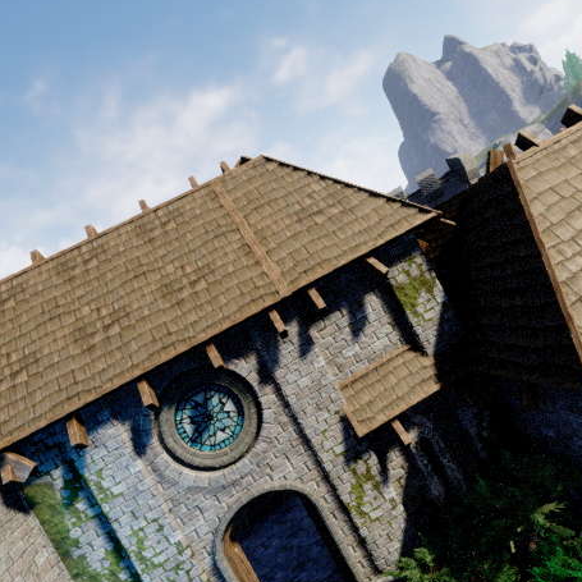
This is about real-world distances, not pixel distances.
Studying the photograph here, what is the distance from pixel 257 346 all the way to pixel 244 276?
137 cm

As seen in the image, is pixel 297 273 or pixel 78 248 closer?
pixel 297 273

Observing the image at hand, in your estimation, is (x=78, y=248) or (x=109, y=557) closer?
(x=109, y=557)

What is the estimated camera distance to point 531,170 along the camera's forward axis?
23.7 feet

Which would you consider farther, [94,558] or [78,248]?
[78,248]

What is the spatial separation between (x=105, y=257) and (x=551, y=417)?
30.8ft

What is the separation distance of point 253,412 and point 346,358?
2.12m

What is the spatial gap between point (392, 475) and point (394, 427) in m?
1.25

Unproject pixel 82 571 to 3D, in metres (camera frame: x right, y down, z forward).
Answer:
(-3.80, 5.13, 7.38)

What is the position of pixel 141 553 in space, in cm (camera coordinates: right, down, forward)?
(-271, 477, 731)

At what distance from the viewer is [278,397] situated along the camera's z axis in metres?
7.92

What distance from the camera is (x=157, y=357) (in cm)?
739

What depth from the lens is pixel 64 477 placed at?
7481 millimetres

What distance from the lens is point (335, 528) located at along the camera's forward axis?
7722 mm

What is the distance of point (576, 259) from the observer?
613cm

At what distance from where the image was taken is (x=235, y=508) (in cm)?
754

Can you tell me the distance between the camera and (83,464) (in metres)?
7.34

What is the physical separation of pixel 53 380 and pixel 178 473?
9.32 ft

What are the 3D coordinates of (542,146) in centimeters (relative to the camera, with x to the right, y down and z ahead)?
(463, -264, 748)

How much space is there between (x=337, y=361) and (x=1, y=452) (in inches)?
235

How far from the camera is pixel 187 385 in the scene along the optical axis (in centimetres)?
788
